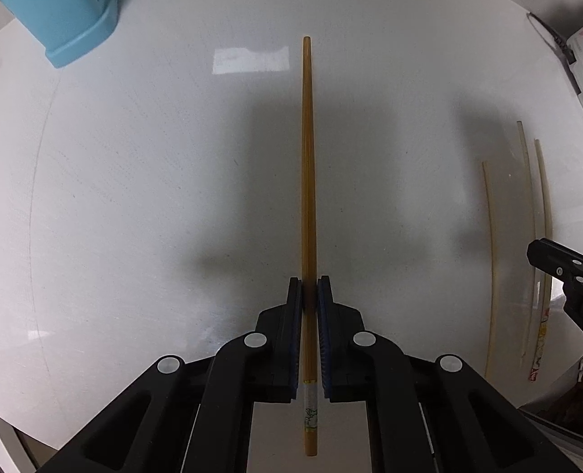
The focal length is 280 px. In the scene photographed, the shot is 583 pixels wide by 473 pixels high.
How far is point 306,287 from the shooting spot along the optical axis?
12.2 centimetres

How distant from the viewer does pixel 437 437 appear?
0.163 ft

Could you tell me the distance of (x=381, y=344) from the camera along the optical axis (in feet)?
0.236

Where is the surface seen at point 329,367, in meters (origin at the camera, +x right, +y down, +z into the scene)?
(0.010, 0.037, 0.071)

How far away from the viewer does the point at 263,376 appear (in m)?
0.068

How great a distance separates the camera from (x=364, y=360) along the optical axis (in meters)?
0.070

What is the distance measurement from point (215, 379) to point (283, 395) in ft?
0.060

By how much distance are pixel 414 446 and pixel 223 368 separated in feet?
0.159

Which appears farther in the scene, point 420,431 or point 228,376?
point 228,376

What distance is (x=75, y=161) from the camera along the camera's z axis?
0.515ft

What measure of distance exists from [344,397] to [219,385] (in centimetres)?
3.3

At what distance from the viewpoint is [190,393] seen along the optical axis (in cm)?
6.4

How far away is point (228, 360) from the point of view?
6.8cm

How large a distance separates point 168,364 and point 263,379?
0.027 meters

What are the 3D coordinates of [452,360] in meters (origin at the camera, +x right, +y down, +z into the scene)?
(0.044, 0.035, 0.062)
